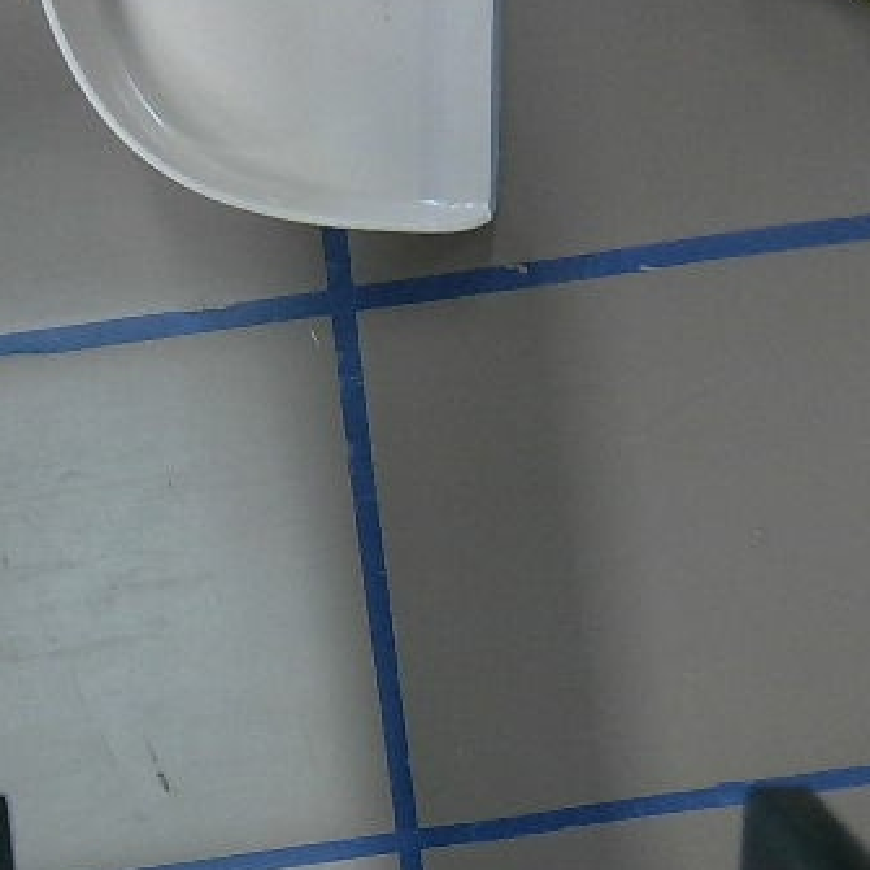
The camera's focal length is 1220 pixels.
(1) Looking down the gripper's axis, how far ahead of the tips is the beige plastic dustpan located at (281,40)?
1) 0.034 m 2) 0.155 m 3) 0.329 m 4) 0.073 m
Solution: 3)
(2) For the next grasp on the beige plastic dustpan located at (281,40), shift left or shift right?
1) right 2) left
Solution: 2)
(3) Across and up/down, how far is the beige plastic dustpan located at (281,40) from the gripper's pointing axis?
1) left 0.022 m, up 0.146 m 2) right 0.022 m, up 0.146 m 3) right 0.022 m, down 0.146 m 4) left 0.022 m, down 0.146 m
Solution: 1)
